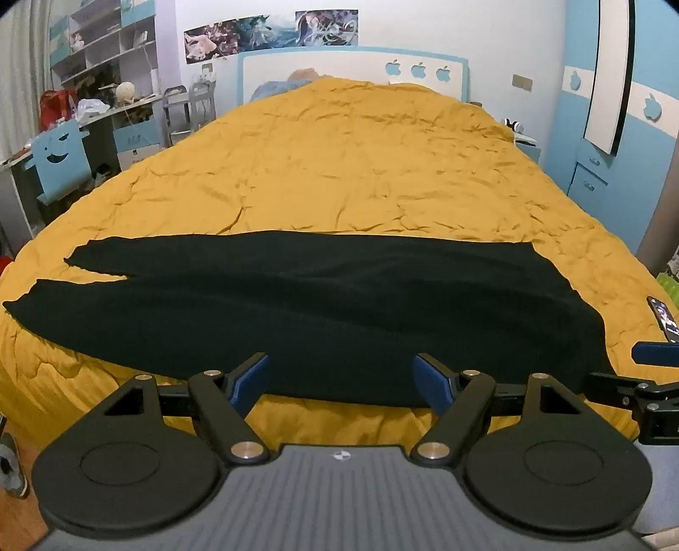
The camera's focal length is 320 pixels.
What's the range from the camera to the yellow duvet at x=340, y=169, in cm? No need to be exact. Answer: 81
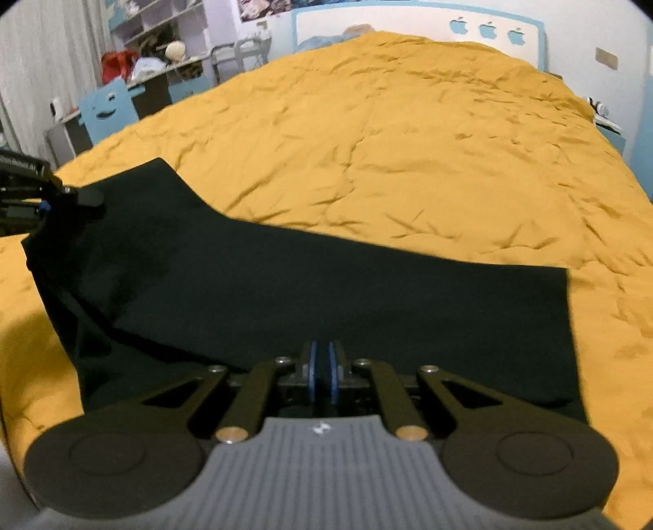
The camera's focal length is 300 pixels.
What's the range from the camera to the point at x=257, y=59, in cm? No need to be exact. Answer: 157
